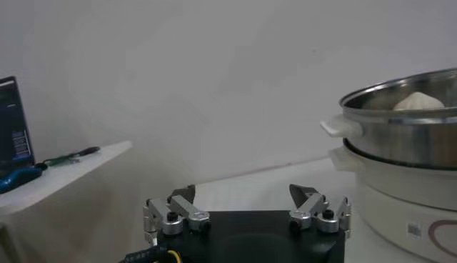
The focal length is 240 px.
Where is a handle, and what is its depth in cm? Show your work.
Position in the image: (340, 127)
Endpoints: (320, 126), (360, 126)
Size in the image = 360 - 320 = 40 px
Physical size ~ 6.5 cm
Depth = focal length * physical size / size in the image = 240 * 6.5 / 40 = 39.0 cm
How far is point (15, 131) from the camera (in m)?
0.634
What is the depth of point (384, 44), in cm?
64.0
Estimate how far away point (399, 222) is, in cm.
32.9
